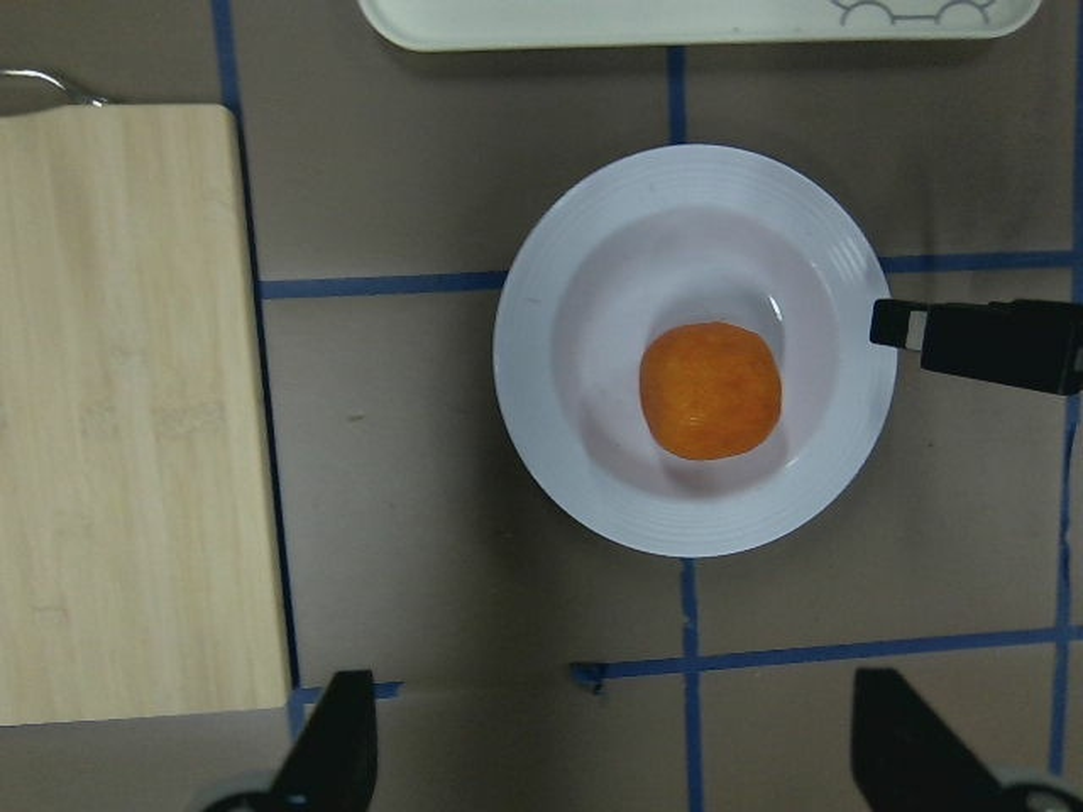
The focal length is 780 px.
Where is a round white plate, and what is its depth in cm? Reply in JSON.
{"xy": [679, 235], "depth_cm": 43.1}
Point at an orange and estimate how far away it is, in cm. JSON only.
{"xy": [708, 376], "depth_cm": 39.6}
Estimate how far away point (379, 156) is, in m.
0.432
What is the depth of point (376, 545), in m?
0.461
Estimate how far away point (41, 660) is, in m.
0.451
